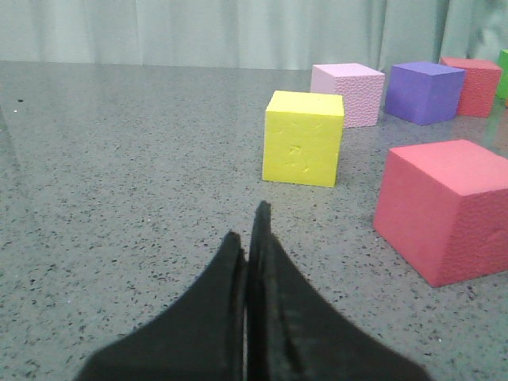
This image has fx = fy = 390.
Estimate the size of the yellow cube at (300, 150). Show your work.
Real size ~ 8.1 cm
Edges: (298, 183), (306, 93)
Size in the image = sqrt((306 - 298)**2 + (183 - 93)**2) = 90 px
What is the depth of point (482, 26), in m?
0.708
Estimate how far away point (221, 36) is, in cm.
70.9
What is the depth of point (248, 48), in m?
0.721
